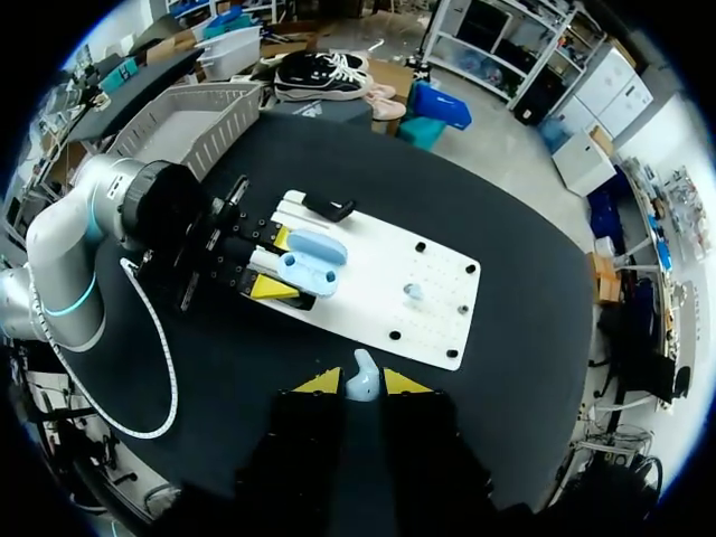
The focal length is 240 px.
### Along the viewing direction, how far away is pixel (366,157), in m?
Approximately 0.351 meters.

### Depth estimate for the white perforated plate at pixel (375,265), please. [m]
0.295 meters from the camera.

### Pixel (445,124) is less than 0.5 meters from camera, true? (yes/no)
No

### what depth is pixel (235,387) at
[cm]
It's roughly 24.0 centimeters from the lens.

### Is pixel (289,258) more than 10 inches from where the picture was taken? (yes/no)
No

